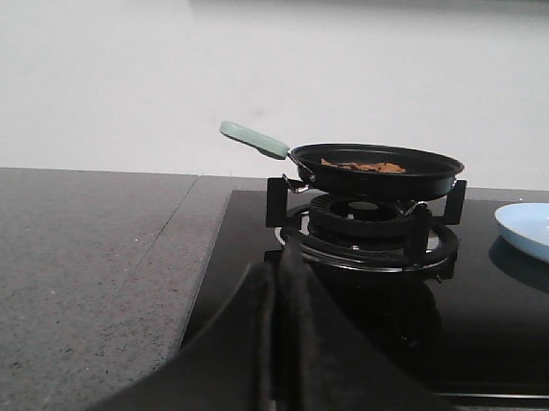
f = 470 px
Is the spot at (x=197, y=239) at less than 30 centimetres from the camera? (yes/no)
No.
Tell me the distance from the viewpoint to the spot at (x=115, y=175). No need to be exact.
Its depth is about 72 centimetres.
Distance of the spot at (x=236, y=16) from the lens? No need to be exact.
I'd estimate 67 centimetres.
